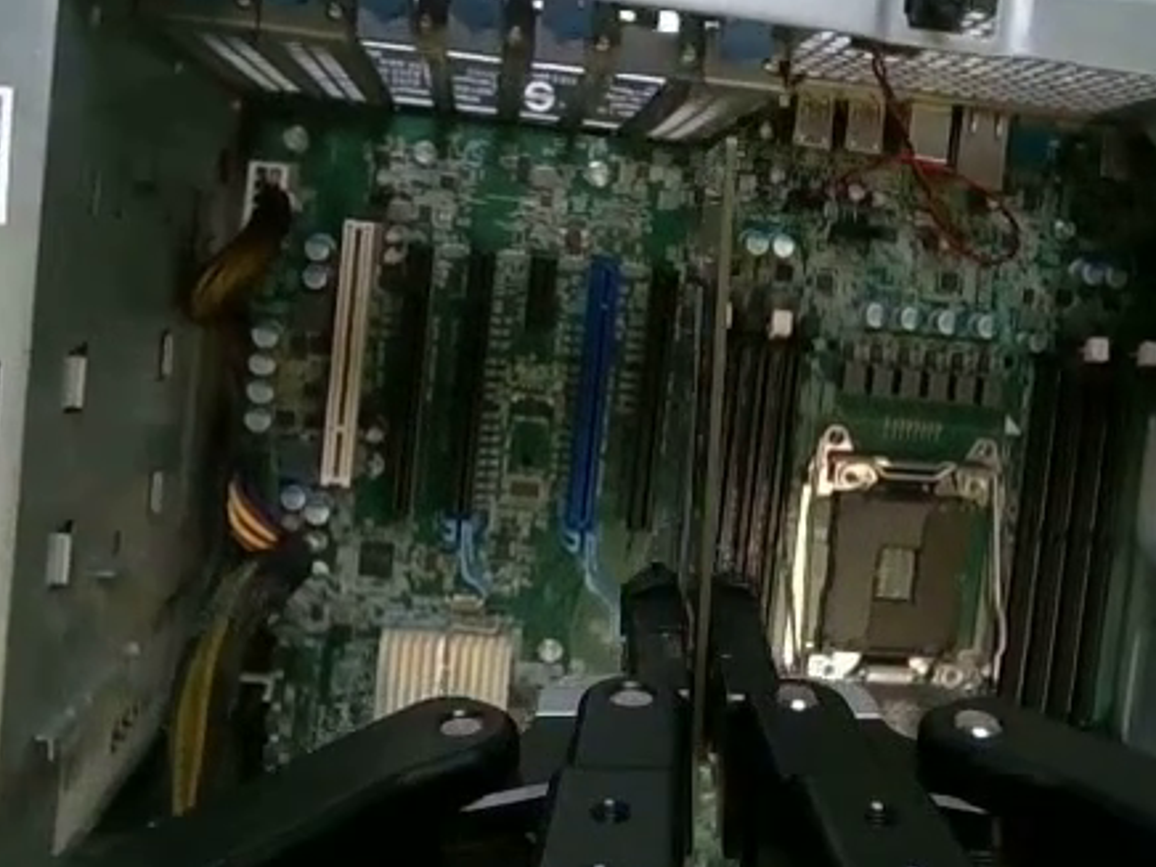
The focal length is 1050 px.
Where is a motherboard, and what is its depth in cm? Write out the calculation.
Pixel: (513, 322)
Edges: (236, 437), (1025, 413)
Apparent size = sqrt((1025 - 236)^2 + (437 - 413)^2) = 789 px
Real size: about 27.7 cm
Distance = focal length * real size / apparent size = 1050 * 27.7 / 789 = 36.9 cm
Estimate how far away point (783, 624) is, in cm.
36.8
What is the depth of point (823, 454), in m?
0.37
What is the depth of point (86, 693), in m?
0.24
